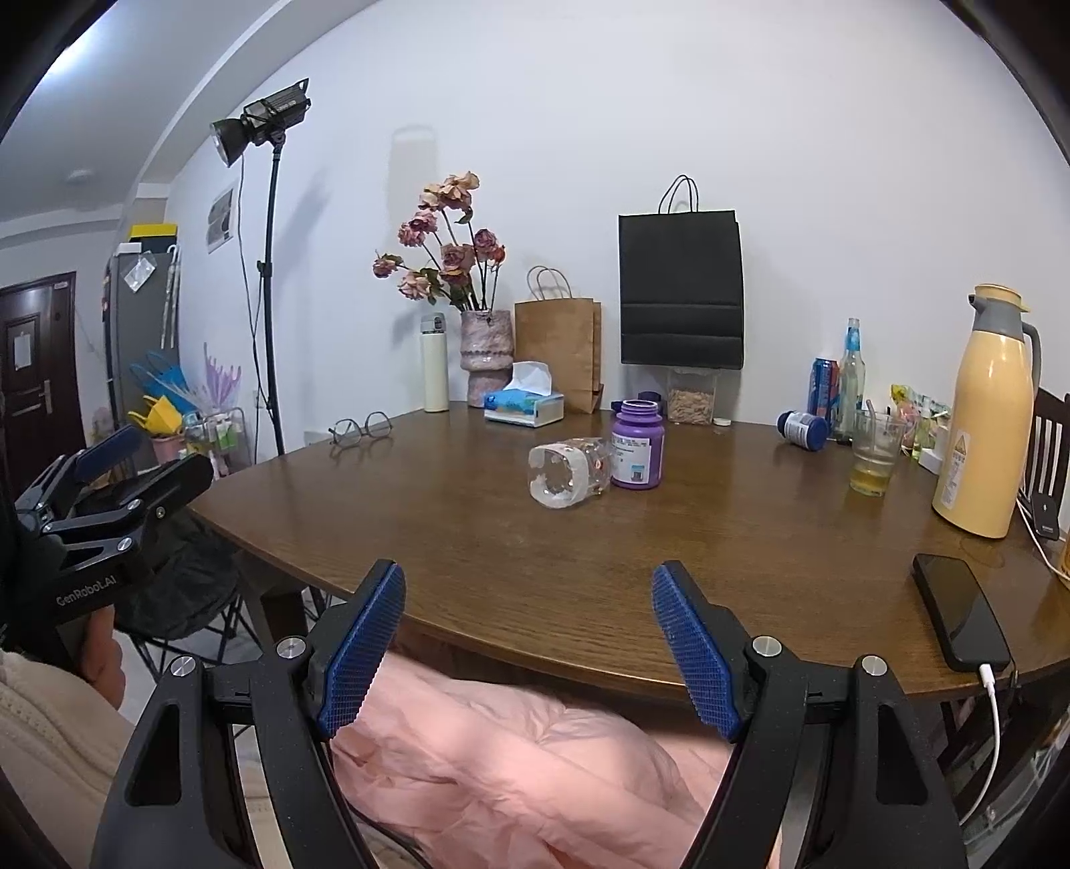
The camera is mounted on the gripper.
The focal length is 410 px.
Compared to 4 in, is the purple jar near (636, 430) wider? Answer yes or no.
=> No
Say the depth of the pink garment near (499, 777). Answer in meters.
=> 0.171 m
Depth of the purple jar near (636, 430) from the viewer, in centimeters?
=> 46.6 cm
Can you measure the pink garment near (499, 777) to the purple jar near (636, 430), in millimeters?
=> 385 mm
